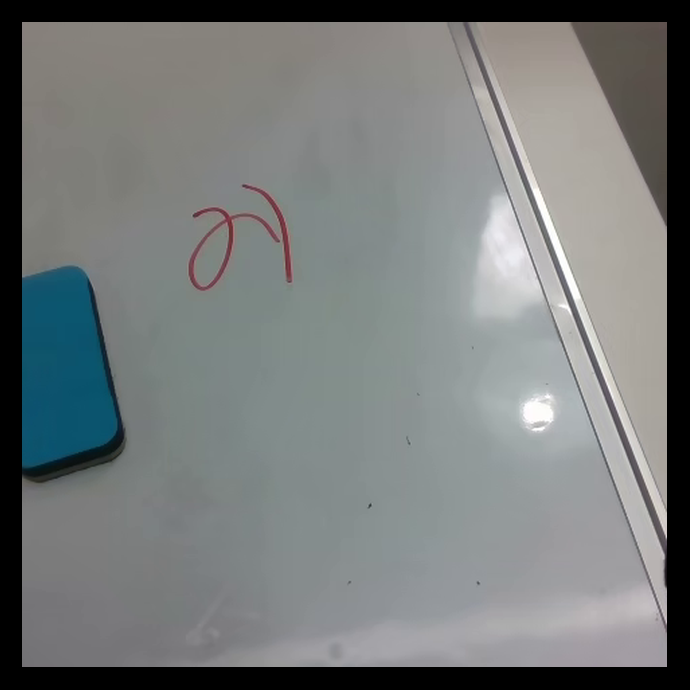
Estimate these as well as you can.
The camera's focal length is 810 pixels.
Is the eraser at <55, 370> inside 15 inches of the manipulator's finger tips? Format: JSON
{"result": true}
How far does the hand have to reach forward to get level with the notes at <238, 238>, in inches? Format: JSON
{"result_in": 13.7}
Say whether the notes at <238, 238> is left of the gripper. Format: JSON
{"result": true}
